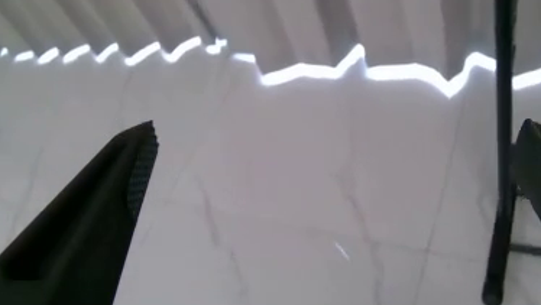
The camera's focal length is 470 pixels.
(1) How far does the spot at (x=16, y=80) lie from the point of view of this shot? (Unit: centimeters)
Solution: The spot at (x=16, y=80) sits about 203 centimeters away.
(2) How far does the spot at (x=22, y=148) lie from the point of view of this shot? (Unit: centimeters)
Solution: The spot at (x=22, y=148) sits about 179 centimeters away.
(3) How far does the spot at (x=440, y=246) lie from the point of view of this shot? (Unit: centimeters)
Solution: The spot at (x=440, y=246) sits about 106 centimeters away.
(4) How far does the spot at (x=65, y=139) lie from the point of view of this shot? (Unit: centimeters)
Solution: The spot at (x=65, y=139) sits about 173 centimeters away.
